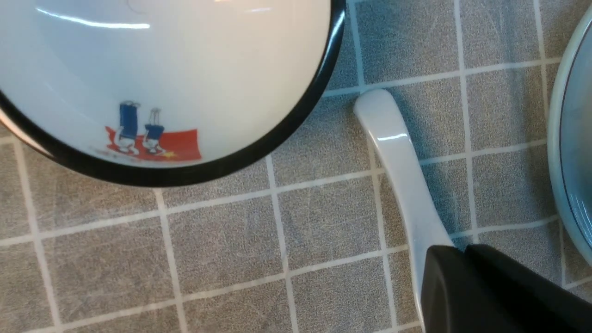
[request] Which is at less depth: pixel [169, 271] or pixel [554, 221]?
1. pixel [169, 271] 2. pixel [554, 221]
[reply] 1
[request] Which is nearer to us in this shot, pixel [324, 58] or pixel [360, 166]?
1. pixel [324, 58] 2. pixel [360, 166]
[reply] 1
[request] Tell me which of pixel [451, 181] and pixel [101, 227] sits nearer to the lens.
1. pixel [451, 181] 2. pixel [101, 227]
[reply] 2
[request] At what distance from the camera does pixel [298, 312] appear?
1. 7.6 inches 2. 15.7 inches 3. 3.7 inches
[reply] 1
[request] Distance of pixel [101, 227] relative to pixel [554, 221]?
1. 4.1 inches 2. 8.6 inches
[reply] 2
